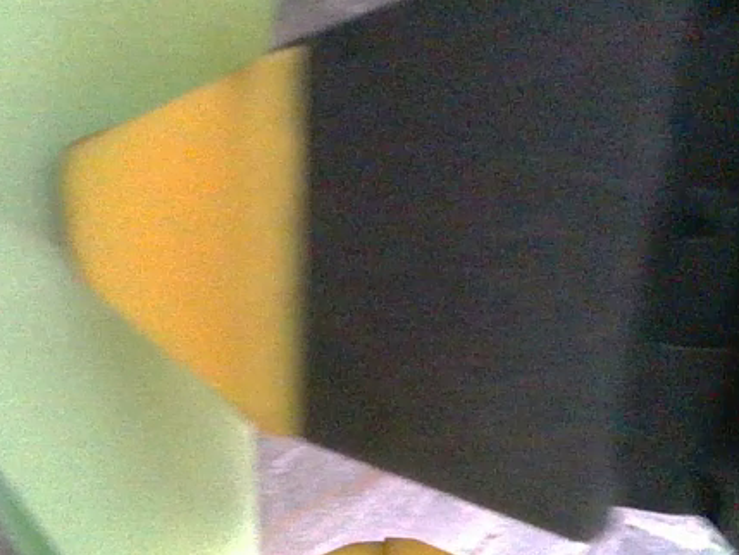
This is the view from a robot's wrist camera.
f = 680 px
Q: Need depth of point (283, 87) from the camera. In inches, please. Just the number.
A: 2.2
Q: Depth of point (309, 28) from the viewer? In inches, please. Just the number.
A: 4.3
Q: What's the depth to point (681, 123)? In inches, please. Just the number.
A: 2.6
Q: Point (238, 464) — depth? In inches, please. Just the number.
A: 4.3
